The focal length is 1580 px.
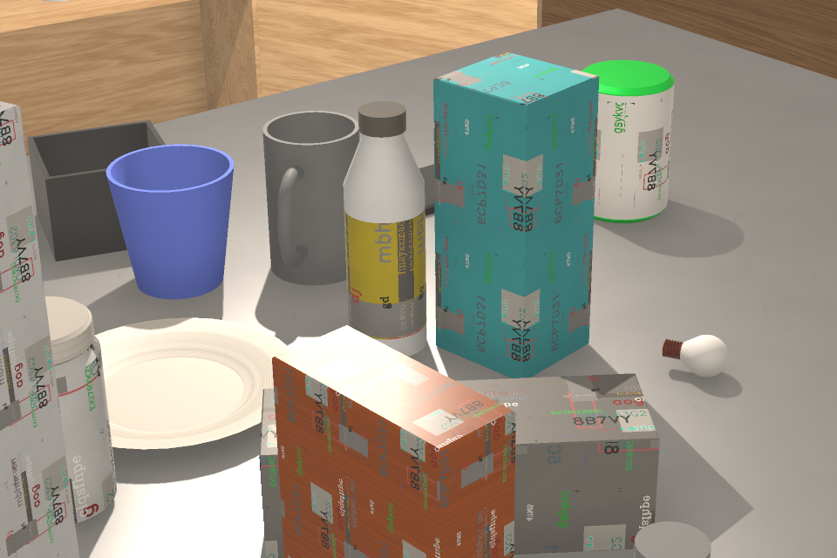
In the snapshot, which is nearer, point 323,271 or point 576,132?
point 576,132

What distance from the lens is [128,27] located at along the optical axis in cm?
209.2

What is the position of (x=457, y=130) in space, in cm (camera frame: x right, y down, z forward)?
(2.4, -9.1, 96.5)

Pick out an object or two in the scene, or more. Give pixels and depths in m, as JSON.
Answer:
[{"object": "can", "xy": [632, 139], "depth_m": 1.186}, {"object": "bulb", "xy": [699, 354], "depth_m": 0.991}]

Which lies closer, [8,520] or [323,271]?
[8,520]

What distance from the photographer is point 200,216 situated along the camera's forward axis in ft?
3.56

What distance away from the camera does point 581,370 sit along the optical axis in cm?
101.5

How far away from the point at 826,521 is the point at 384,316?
1.016 feet

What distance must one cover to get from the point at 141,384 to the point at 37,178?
267 mm

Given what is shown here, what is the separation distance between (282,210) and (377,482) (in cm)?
46.2

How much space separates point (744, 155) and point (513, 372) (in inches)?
17.11

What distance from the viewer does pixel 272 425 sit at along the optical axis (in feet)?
2.72

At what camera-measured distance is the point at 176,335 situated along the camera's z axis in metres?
1.04

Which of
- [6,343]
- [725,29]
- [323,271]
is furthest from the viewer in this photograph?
[725,29]

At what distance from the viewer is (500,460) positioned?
623 millimetres

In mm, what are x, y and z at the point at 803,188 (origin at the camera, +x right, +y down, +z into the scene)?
(311, -73, 1277)

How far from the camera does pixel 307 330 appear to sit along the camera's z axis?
107.0 centimetres

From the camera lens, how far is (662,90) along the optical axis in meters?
1.18
